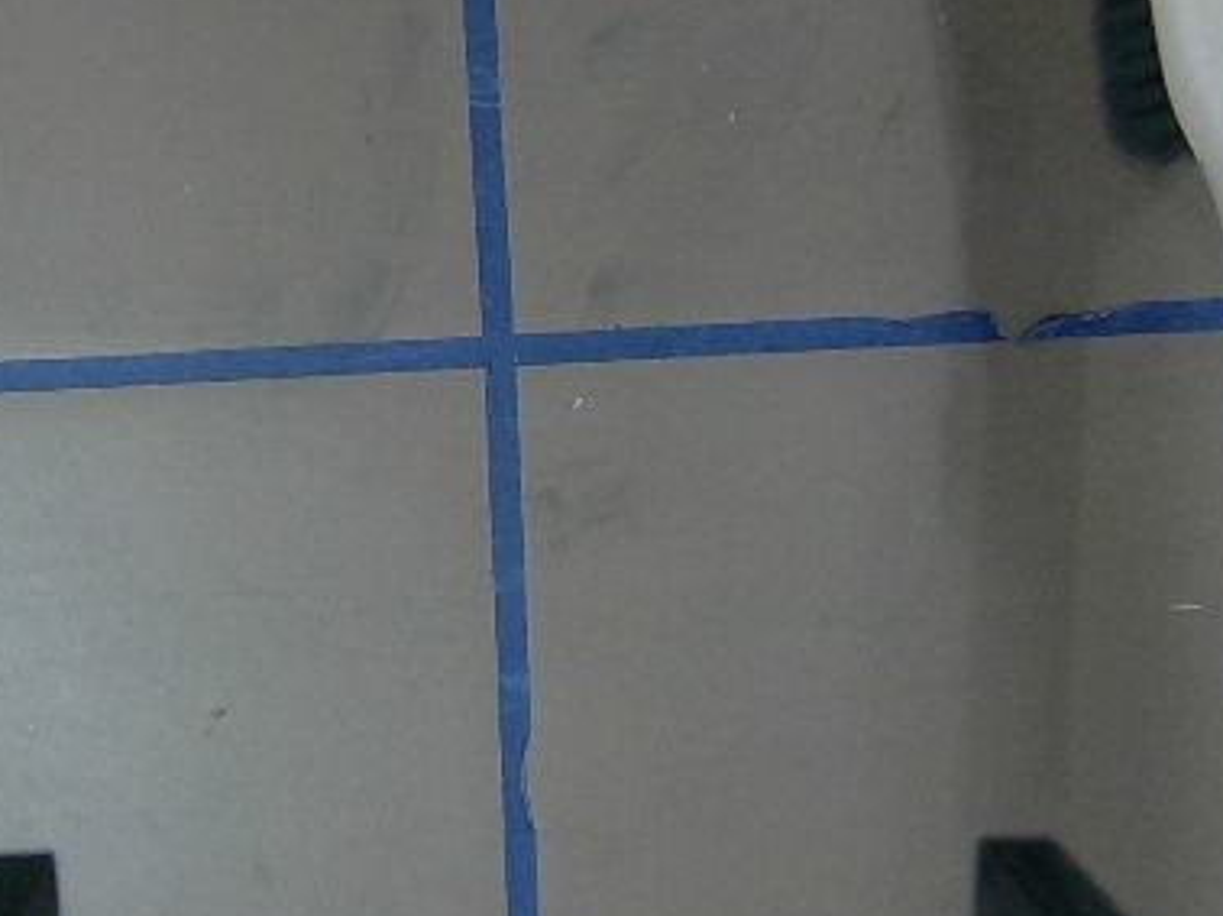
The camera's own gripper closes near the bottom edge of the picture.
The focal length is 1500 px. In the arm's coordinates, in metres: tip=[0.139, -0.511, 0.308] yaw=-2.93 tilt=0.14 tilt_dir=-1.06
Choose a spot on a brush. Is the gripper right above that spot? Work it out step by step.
Brush: pixel (1201, 11)
Spot straight below the gripper: (483, 558)
Error right in the picture ≈ 0.197 m
Error up in the picture ≈ 0.152 m
Picture right, in the arm's axes = (cos(yaw), sin(yaw)) = (cos(-2.93), sin(-2.93)) = (-0.978, -0.210)
Picture up, in the arm's axes = (-sin(yaw), cos(yaw)) = (0.210, -0.978)
Move = error right × picture right + error up × picture up = 0.197 × (-0.978, -0.210) + 0.152 × (0.210, -0.978) = (-0.161, -0.190) m
Target = tip + move = (0.139, -0.511) + (-0.161, -0.190) = (-0.022, -0.701) m
Length of the move = √((-0.161)² + (-0.190)²) = 0.249 m
Lined up (within 0.02 m)? 0.249 ≥ 0.02, so no
